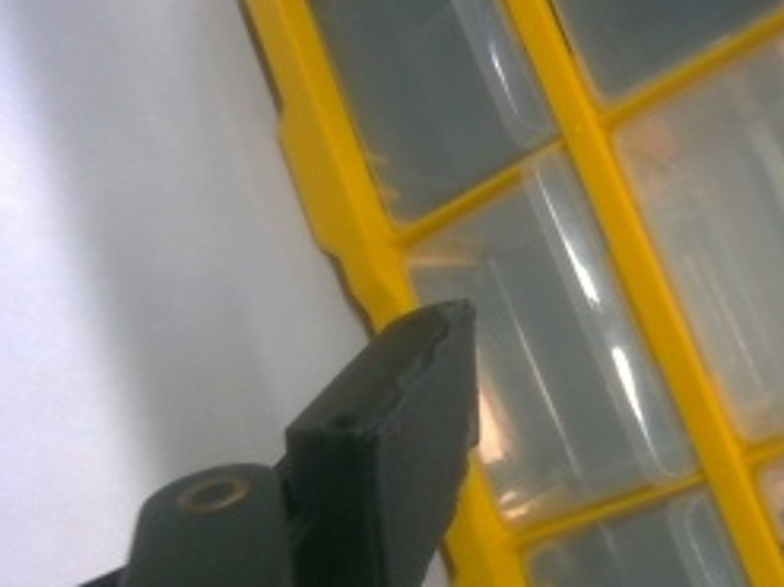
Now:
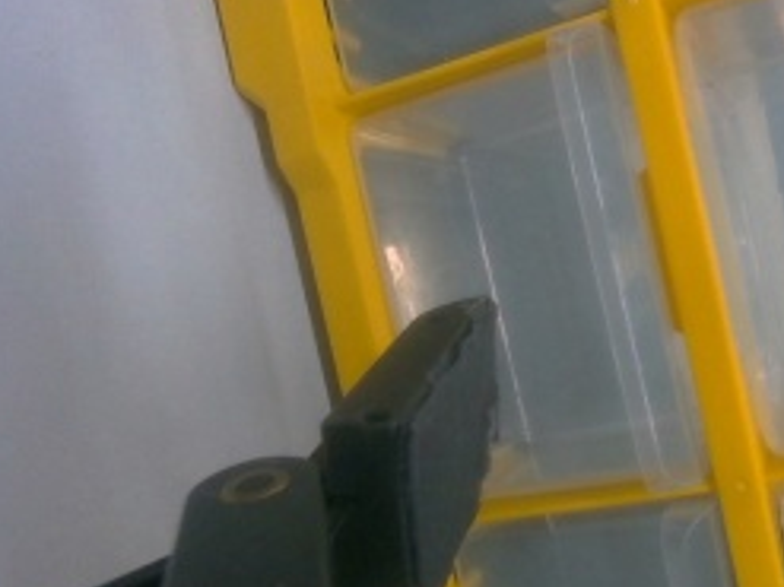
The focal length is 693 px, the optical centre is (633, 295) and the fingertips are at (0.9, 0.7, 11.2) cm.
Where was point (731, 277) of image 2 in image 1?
[689, 314]
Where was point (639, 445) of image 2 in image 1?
[640, 456]
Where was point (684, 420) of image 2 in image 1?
[672, 430]
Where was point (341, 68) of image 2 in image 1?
[387, 215]
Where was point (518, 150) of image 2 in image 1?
[530, 247]
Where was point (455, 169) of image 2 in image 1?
[486, 271]
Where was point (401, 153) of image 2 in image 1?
[441, 268]
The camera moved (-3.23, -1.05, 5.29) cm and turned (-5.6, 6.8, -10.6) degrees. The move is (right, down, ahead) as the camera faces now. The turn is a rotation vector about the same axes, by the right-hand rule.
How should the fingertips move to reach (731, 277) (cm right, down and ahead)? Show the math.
Match in image 1: (689, 314)
Lens distortion: small
Without the rotation = (689, 314) rotated by (5.6, -6.8, 10.6) degrees = (609, 249)
Disparity in x = 609 − 731 = -122 px
Pixels from centre = 609 − 633 = -24 px
Depth = (focal length × move right − pixels from centre × move ahead) ÷ disparity = (693 × (-3.23) − (-24) × 5.29) ÷ (-122) = (-2238.39 − (-126.96)) ÷ (-122) = -2111.43 ÷ (-122) = 17.3 cm
Right of the camera = (x − centre x) × depth ÷ focal length = (731 − 633) × 17.3 ÷ 693 = 2.4 cm
Down from the camera = (y − centre y) × depth ÷ focal length = (277 − 295) × 17.3 ÷ 693 = -0.4 cm
From the fingertips = (right, down, depth) − fingertips = (2.4, -0.4, 17.3) − (0.9, 0.7, 11.2) = (1.5, -1.1, 6.1) cm
Is that point where the fingertips would close? no
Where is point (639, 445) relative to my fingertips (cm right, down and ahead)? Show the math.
Match in image 1: (640, 456)
Lens distortion: small
Without the rotation = (640, 456) rotated by (5.6, -6.8, 10.6) degrees = (535, 378)
Disparity in x = 535 − 639 = -104 px
Pixels from centre = 535 − 633 = -98 px
Depth = (focal length × move right − pixels from centre × move ahead) ÷ disparity = (693 × (-3.23) − (-98) × 5.29) ÷ (-104) = (-2238.39 − (-518.42)) ÷ (-104) = -1719.97 ÷ (-104) = 16.5 cm
Right of the camera = (x − centre x) × depth ÷ focal length = (639 − 633) × 16.5 ÷ 693 = 0.1 cm
Down from the camera = (y − centre y) × depth ÷ focal length = (445 − 295) × 16.5 ÷ 693 = 3.6 cm
From the fingertips = (right, down, depth) − fingertips = (0.1, 3.6, 16.5) − (0.9, 0.7, 11.2) = (-0.8, 2.9, 5.3) cm
Is that point where the fingertips would close? no
